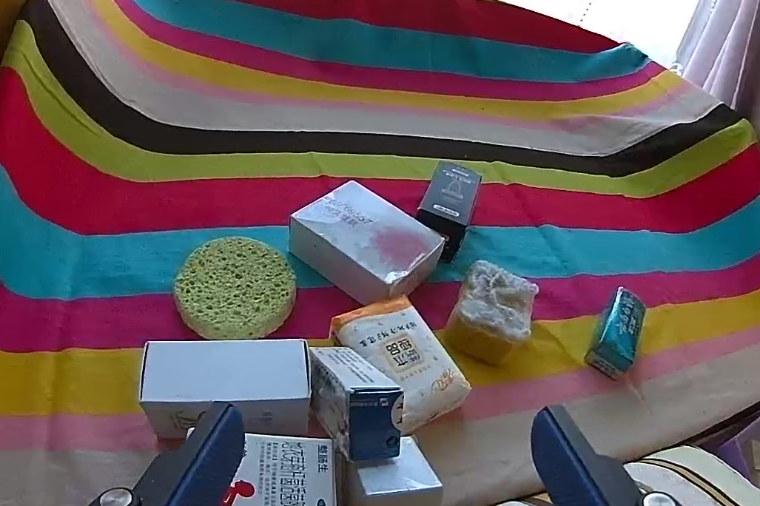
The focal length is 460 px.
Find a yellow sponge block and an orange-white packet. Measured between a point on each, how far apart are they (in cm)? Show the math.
Yellow sponge block: at (491, 311), depth ≈ 28.0 cm
Orange-white packet: at (402, 359), depth ≈ 24.5 cm
Offset in the image plane ≈ 6.2 cm
Depth offset = 28.0 - 24.5 = 3.5 cm
Straight-line distance = √(offset in the image plane² + depth offset²) = √(6.2² + 3.5²) = 7.1 cm
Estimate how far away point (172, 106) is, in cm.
40.5
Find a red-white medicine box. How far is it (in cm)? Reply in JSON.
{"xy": [276, 489], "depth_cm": 17.3}
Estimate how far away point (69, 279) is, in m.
0.262
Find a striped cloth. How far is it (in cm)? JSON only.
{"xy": [320, 130], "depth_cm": 45.2}
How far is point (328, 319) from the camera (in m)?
0.289
